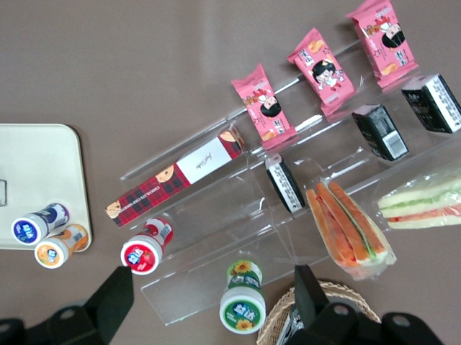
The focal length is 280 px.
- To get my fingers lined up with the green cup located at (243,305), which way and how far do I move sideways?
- right 2.0cm
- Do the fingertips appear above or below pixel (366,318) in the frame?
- above
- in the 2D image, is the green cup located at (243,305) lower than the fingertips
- yes
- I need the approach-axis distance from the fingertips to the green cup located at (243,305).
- ~15.3cm
